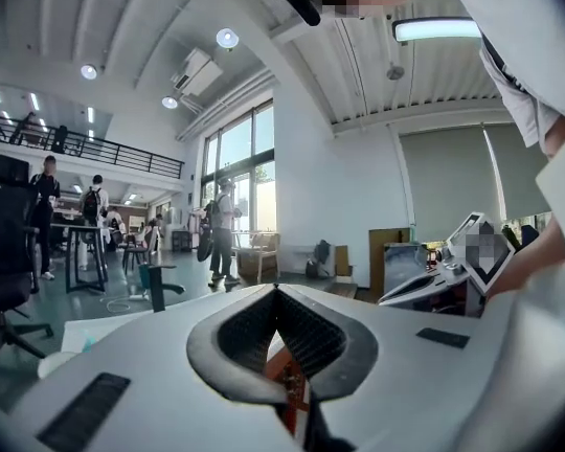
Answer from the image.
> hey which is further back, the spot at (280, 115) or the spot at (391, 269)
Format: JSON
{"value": "spot at (280, 115)"}
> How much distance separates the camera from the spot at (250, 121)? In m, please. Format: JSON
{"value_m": 4.75}
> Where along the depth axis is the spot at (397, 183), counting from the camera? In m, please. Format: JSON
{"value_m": 2.41}
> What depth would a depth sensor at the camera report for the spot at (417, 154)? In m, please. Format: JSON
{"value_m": 2.27}
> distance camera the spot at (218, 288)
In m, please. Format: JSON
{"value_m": 2.20}
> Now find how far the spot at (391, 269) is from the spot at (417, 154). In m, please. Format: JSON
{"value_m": 2.19}
